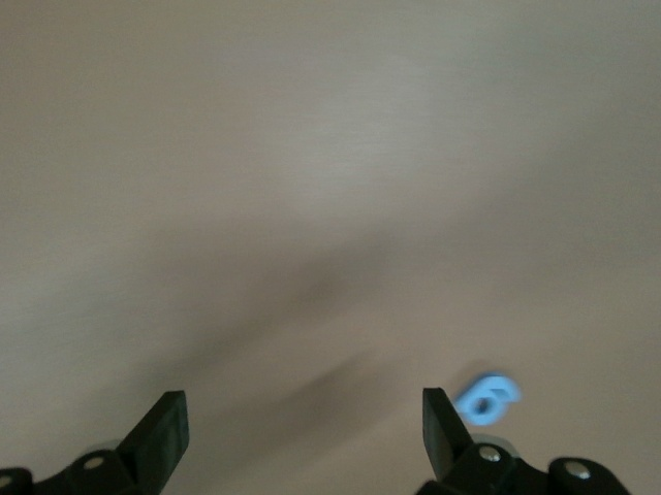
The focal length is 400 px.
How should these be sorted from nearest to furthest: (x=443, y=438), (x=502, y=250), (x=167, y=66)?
(x=443, y=438) → (x=167, y=66) → (x=502, y=250)

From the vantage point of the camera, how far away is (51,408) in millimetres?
226

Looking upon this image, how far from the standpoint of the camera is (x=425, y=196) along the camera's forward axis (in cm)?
22.5

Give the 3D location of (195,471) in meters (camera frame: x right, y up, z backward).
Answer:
(-0.082, -0.132, -0.235)

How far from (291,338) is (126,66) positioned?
0.170m

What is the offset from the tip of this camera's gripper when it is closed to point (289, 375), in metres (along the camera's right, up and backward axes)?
(-0.014, -0.014, -0.067)

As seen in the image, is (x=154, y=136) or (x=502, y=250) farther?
(x=502, y=250)

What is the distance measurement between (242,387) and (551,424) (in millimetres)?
192

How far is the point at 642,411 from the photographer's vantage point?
9.91 inches

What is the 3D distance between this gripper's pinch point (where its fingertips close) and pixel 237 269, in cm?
8.7

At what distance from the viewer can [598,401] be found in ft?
0.815

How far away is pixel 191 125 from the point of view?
0.211 m

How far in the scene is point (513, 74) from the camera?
0.725 ft

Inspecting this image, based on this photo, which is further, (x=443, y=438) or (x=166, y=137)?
(x=166, y=137)

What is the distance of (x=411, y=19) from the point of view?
0.214 meters

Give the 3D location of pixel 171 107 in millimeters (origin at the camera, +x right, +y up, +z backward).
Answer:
(-85, 75, -210)

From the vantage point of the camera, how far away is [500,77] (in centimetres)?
22.1

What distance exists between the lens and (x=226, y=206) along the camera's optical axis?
21.8 cm

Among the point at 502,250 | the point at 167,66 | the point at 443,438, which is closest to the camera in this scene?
the point at 443,438

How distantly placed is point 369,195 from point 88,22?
0.170 m

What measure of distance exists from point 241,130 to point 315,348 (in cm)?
12.8

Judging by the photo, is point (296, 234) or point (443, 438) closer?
point (443, 438)

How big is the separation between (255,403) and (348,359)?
0.060 m

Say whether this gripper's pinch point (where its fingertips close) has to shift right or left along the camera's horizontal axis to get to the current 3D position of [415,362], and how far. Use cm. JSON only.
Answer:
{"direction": "right", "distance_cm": 6.0}

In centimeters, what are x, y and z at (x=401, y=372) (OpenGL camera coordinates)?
(4.0, -7.3, -23.6)

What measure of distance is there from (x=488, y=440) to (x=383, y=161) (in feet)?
0.594

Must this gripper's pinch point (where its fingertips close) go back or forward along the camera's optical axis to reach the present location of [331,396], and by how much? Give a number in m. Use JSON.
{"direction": "forward", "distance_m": 0.071}
